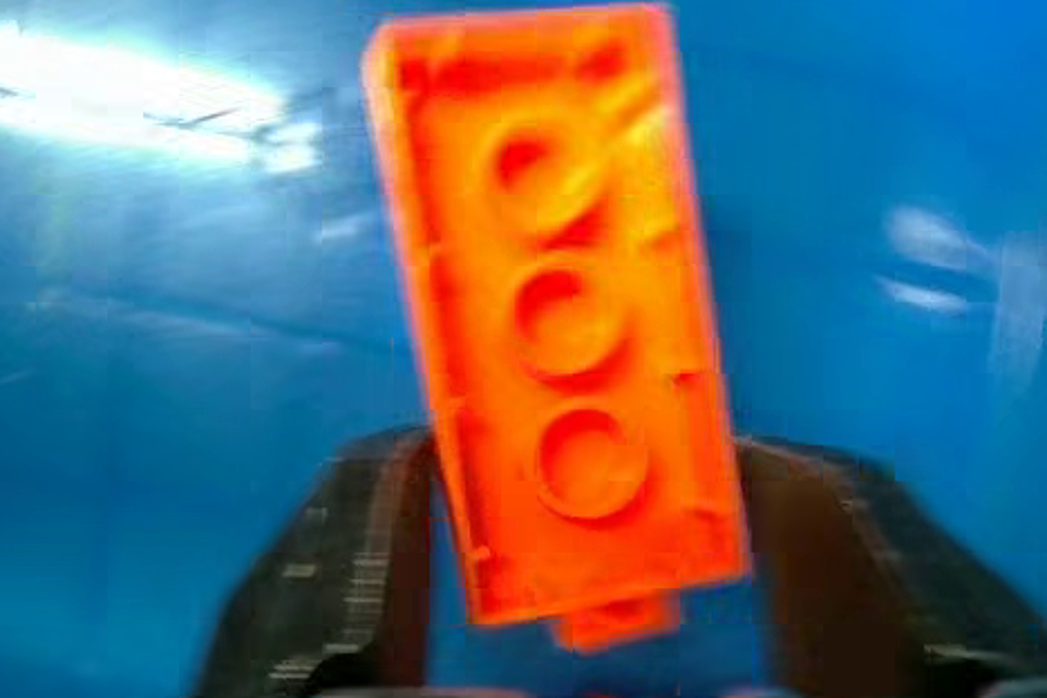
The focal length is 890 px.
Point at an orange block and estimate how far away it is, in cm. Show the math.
Position in the image: (529, 126)
Opposite edges: (513, 14), (598, 605)
Apparent span = √((598 - 513)² + (605 - 14)²) = 597 px
Real span ≈ 6.7 cm
Depth = focal length · real span / apparent span = 890 · 6.7 / 597 = 10.0 cm
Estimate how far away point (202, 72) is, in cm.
11.9
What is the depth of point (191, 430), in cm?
12.0
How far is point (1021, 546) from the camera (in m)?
0.128
